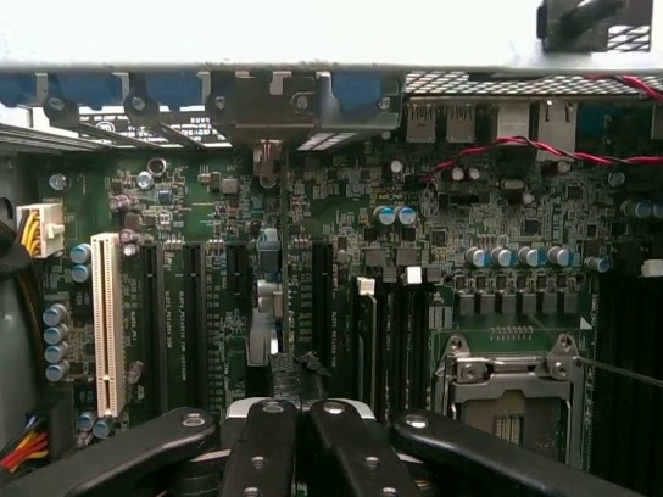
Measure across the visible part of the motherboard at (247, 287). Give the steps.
Physical size: about 27.3 cm
Opposite edges: (44, 289), (597, 285)
Size in pixels = sqrt((597 - 44)^2 + (289 - 285)^2) = 553 px
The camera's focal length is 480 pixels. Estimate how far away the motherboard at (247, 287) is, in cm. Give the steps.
Distance = focal length * physical size / size in pixels = 480 * 27.3 / 553 = 23.7 cm
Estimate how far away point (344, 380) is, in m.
0.237
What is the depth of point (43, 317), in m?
0.231
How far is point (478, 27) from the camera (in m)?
0.080
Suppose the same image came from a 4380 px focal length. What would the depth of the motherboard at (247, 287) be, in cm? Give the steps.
Distance = focal length * physical size / size in pixels = 4380 * 27.3 / 553 = 216.2 cm
